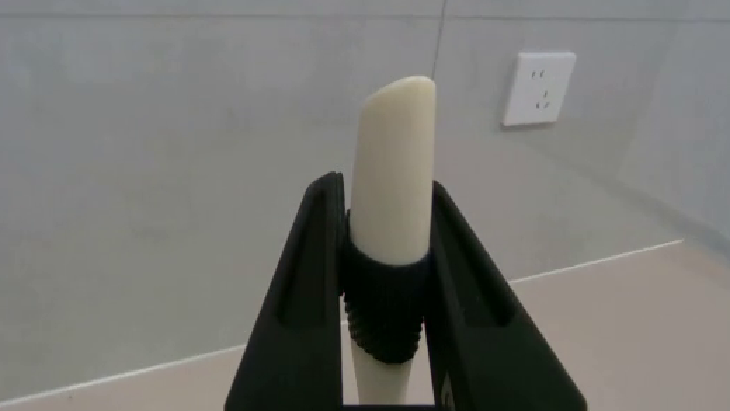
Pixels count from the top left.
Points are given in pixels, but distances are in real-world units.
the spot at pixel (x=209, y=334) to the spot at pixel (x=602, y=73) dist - 0.578 metres.
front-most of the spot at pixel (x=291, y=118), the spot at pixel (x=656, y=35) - The spot at pixel (x=291, y=118).
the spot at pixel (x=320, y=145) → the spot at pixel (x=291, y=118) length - 0.044 metres.
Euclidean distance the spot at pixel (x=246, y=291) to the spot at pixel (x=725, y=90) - 0.749 metres.
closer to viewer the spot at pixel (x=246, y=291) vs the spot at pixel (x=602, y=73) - The spot at pixel (x=246, y=291).
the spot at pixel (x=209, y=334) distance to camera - 0.517 metres.
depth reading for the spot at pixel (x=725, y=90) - 0.708 metres.
